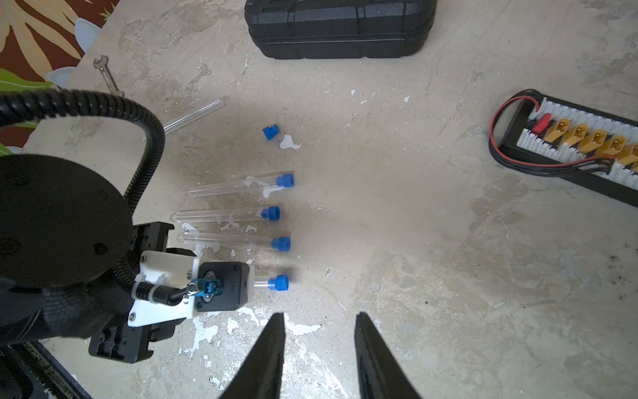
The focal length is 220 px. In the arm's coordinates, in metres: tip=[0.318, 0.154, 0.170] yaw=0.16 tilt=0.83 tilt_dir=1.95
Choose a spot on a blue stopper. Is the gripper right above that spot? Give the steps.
Blue stopper: pixel (286, 179)
Spot straight below the gripper: (352, 300)
Gap right in the picture ≈ -0.074 m
Gap up in the picture ≈ 0.130 m
Picture right, in the arm's axes = (cos(yaw), sin(yaw)) = (cos(0.16), sin(0.16)) = (0.987, 0.159)
Picture up, in the arm's axes = (-sin(yaw), cos(yaw)) = (-0.159, 0.987)
Move = gap right · picture right + gap up · picture up = -0.074 · (0.987, 0.159) + 0.130 · (-0.159, 0.987) = (-0.094, 0.117) m
Target = tip + move = (0.318, 0.154) + (-0.094, 0.117) = (0.224, 0.271) m
Length of the move = √((-0.094)² + 0.117²) = 0.150 m
Lined up (within 0.02 m)? 0.150 ≥ 0.02, so no
